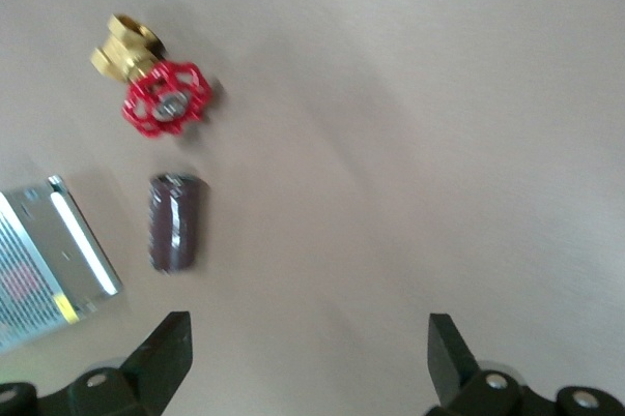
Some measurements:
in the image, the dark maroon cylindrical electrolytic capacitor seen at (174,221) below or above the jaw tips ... above
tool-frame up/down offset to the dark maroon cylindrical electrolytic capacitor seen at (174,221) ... up by 1.1 inches
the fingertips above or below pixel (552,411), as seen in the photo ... above
